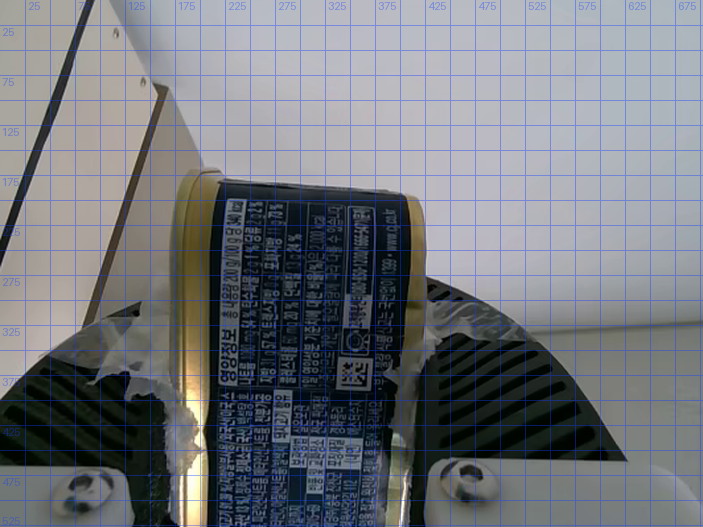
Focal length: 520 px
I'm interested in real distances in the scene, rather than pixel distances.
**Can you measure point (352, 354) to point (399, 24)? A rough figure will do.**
26 in

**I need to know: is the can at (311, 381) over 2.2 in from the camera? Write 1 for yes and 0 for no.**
1

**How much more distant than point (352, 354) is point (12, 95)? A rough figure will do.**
17 in

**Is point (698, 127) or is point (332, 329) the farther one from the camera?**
point (698, 127)

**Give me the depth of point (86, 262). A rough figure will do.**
31 in

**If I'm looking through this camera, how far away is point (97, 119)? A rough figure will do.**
28 in

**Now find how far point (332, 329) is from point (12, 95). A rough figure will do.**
23 in

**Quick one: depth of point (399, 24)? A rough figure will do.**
26 in

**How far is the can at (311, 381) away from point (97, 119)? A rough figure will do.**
29 in

